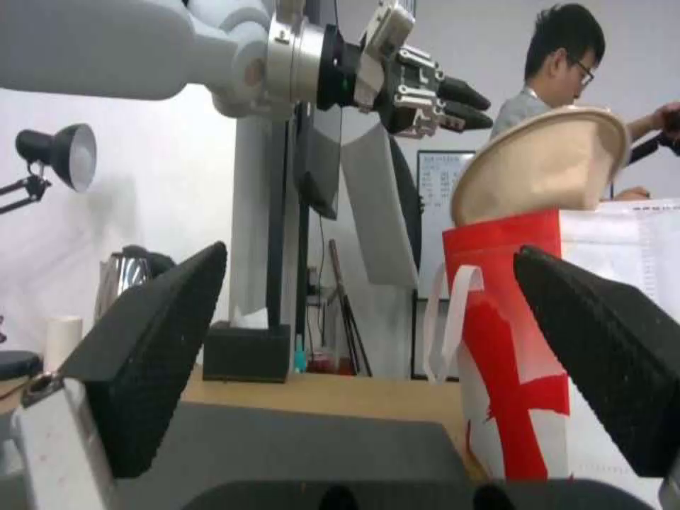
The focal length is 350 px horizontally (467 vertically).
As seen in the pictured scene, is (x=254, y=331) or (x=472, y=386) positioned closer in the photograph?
(x=472, y=386)

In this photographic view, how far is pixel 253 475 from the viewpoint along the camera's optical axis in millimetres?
484

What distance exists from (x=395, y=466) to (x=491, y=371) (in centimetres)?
21.2

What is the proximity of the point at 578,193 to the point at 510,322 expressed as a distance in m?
0.125

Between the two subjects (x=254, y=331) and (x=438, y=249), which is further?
(x=438, y=249)

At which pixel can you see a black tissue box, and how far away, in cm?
(246, 350), 83.0 cm

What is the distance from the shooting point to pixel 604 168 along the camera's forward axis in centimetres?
36.8

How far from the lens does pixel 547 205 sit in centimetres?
37.8

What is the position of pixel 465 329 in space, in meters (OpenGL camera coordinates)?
(0.155, -0.068, -0.440)

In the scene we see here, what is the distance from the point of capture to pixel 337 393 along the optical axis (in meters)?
0.816

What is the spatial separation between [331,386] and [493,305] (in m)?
0.540

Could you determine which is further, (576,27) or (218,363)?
(576,27)

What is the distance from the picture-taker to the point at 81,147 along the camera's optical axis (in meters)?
0.770

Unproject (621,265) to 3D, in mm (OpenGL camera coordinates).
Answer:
(290, -6, -356)

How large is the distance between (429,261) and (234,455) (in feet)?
7.620

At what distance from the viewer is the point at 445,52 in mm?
3045

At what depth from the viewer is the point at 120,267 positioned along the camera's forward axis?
81.4 centimetres

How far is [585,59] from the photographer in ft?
3.774
